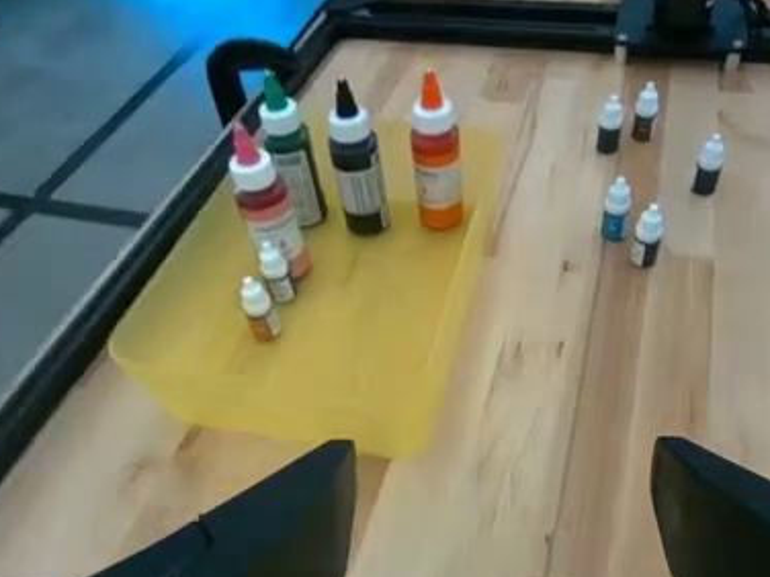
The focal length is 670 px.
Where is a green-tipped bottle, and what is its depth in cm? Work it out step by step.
Pixel: (287, 144)
Opposite edges: (264, 89), (323, 220)
Apparent size = √((323 − 264)² + (220 − 89)²) = 144 px
True size ≈ 10.4 cm
Depth = focal length × true size ÷ apparent size = 670 × 10.4 ÷ 144 = 48.4 cm
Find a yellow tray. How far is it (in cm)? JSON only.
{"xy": [347, 379], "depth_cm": 42.8}
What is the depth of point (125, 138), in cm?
229.1
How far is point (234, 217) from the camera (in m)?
0.487
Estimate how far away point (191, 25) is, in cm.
284.6
